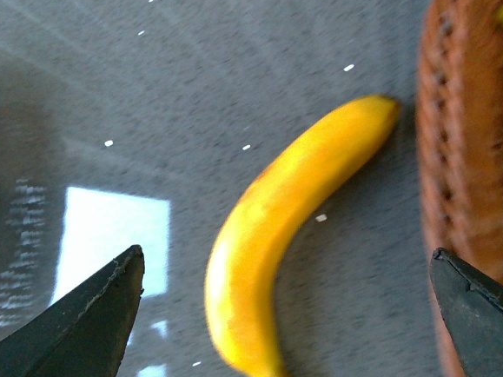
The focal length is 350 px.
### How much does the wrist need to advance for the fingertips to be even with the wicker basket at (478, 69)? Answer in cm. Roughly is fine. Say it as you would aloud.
Ten centimetres.

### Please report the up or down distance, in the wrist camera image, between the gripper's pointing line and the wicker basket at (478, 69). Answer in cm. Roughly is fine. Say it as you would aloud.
Three centimetres up.

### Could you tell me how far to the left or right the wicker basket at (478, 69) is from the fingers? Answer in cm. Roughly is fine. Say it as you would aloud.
Ten centimetres right.

